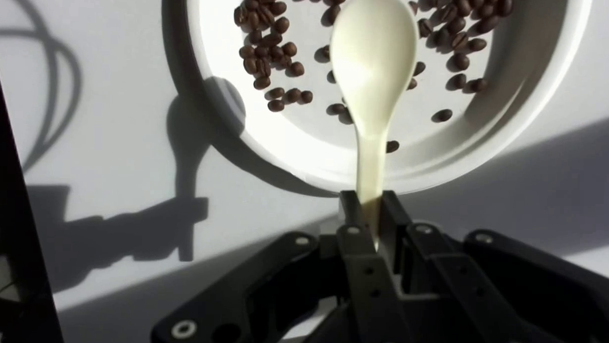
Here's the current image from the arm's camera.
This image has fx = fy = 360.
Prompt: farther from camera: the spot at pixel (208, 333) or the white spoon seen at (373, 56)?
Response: The white spoon seen at (373, 56).

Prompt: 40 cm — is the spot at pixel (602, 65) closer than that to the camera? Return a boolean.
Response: True

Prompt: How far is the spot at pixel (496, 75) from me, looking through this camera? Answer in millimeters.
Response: 221 mm.

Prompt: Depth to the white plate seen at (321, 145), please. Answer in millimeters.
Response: 260 mm.

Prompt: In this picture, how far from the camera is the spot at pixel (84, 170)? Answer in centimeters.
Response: 31.0 cm.

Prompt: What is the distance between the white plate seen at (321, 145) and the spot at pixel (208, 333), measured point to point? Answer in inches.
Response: 7.4 in.

